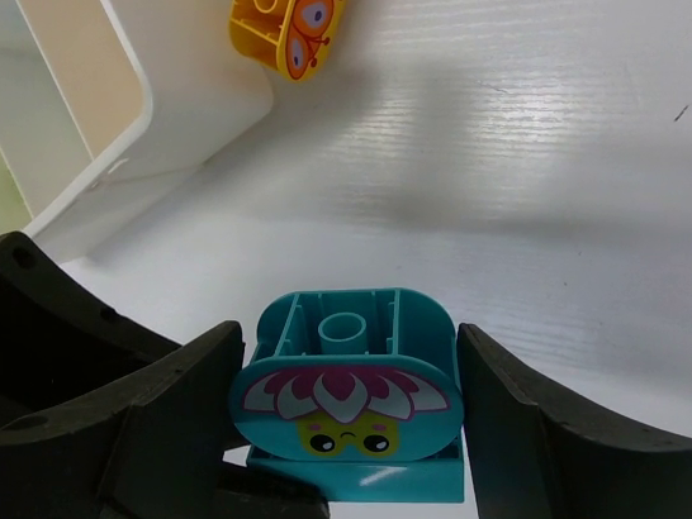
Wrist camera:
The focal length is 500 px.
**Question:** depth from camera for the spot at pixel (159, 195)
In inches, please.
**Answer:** about 13.2 in

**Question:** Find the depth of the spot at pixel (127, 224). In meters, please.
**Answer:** about 0.378 m

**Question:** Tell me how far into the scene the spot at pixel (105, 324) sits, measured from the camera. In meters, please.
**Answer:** about 0.168 m

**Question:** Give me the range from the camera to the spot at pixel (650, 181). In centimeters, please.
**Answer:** about 19.1 cm

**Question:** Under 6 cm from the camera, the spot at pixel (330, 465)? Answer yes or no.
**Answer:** no

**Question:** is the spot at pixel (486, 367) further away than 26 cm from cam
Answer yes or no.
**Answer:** no

